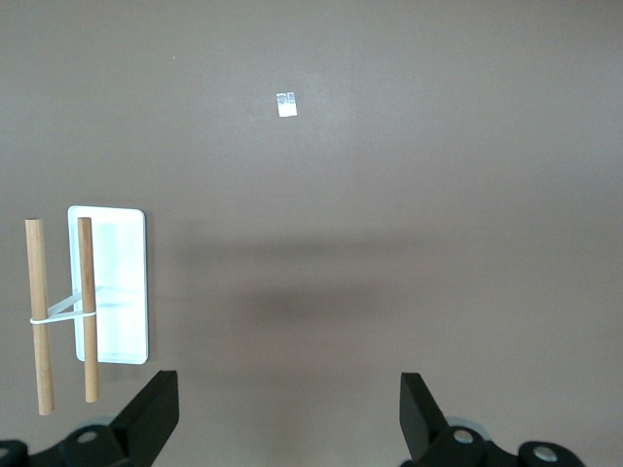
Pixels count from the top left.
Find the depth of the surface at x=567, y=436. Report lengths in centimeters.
63.0 cm

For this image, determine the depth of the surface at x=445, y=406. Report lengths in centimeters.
61.6 cm

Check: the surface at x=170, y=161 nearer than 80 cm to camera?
yes

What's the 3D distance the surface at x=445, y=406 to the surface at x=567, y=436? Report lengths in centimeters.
21.8 cm

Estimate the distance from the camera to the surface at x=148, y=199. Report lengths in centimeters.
54.6 cm

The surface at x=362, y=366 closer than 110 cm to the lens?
yes

